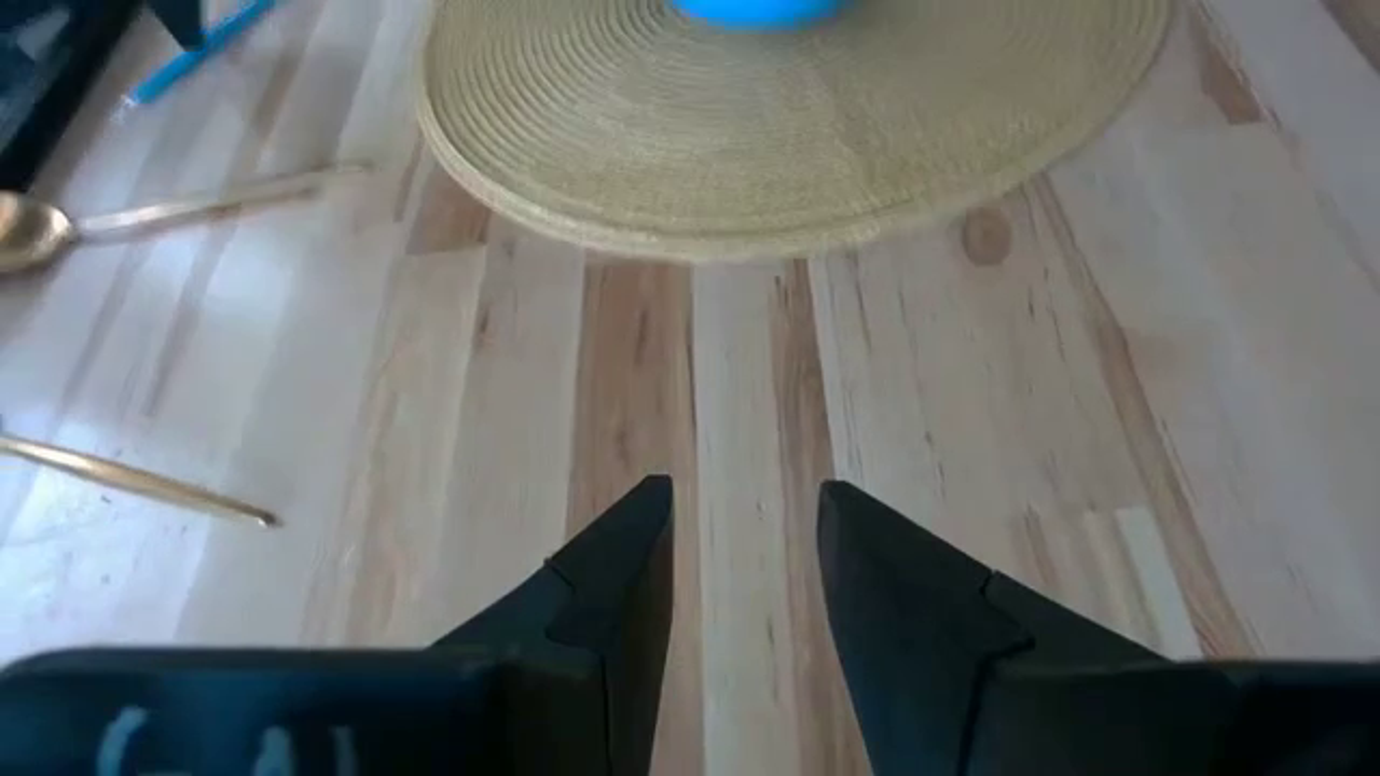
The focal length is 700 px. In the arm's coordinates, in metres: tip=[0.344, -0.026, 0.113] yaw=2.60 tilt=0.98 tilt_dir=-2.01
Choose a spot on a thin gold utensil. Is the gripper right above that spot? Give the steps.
Thin gold utensil: pixel (39, 229)
Going straight down, the gripper lands at: (796, 683)
Offset right in the picture ~ -0.352 m
Offset up in the picture ~ 0.222 m
Picture right, in the arm's axes = (cos(yaw), sin(yaw)) = (cos(2.60), sin(2.60)) = (-0.857, 0.516)
Picture up, in the arm's axes = (-sin(yaw), cos(yaw)) = (-0.516, -0.857)
Move = offset right * picture right + offset up * picture up = -0.352 * (-0.857, 0.516) + 0.222 * (-0.516, -0.857) = (0.187, -0.372) m
Target = tip + move = (0.344, -0.026) + (0.187, -0.372) = (0.531, -0.398) m
Length of the move = sqrt(0.187**2 + (-0.372)**2) = 0.416 m
Lined up (within 0.02 m)? 0.416 >= 0.02, so no
